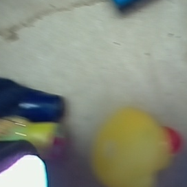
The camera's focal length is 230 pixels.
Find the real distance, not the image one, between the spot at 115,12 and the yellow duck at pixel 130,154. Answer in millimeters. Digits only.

60

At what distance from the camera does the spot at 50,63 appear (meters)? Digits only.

0.100

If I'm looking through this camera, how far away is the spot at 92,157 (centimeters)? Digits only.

9.9

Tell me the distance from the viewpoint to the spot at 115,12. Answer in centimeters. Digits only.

9.7

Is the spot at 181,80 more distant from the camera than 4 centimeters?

Yes

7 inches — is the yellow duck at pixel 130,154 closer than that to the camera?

Yes

